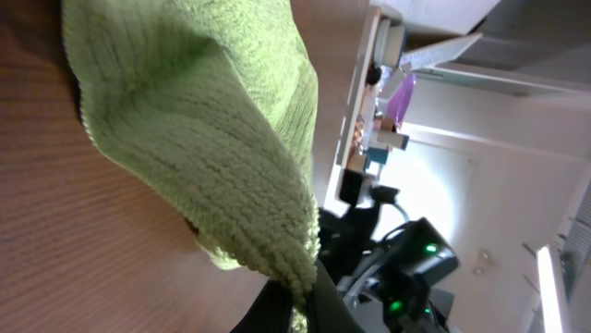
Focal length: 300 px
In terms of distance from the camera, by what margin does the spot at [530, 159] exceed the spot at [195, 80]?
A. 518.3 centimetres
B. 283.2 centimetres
B.

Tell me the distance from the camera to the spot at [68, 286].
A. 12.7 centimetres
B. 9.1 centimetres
A.

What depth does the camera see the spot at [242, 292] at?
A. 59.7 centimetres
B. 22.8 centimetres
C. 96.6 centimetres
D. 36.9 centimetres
D.

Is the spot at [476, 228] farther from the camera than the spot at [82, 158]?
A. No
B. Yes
B.

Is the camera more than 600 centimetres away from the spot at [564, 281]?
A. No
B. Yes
A.

